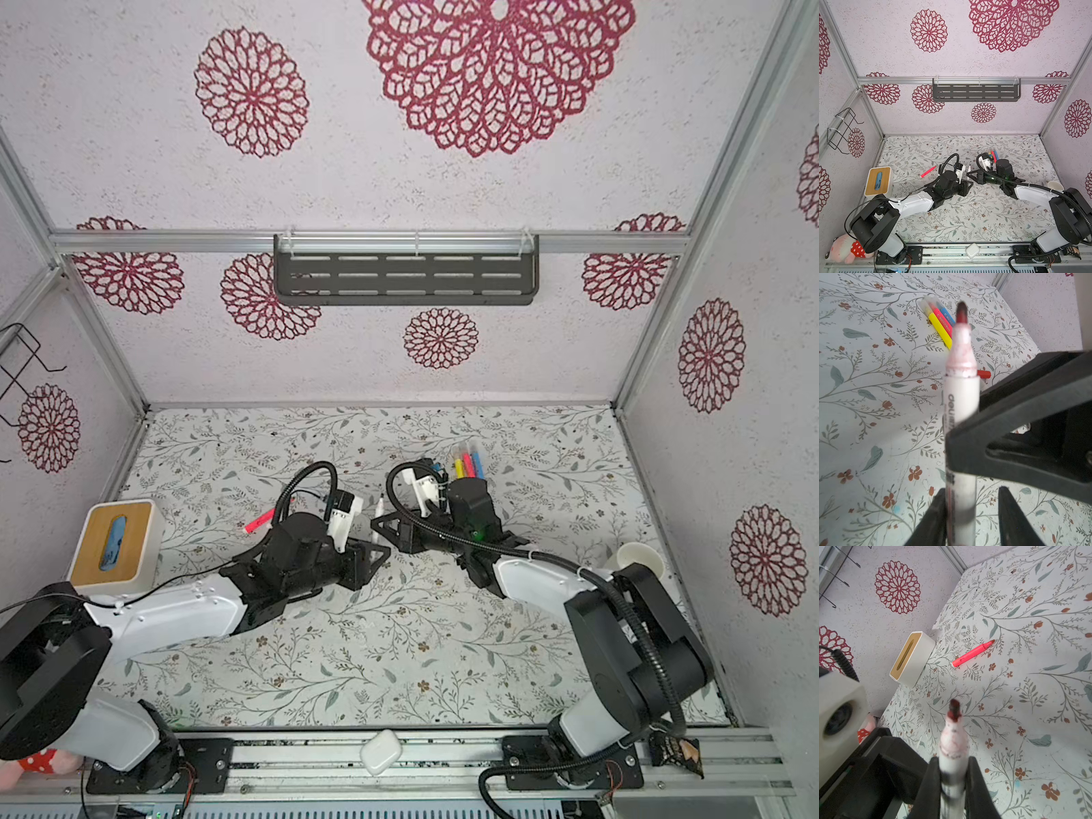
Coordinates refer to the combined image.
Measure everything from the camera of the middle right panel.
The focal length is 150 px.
Give me the in-plane correction for aiming the gripper at the white pen seen at x=961, y=405.
Left 5 mm, then up 60 mm
